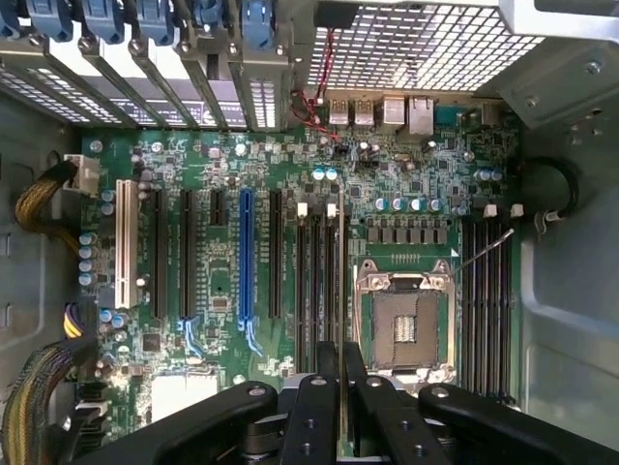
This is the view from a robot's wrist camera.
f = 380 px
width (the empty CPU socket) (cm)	4.7
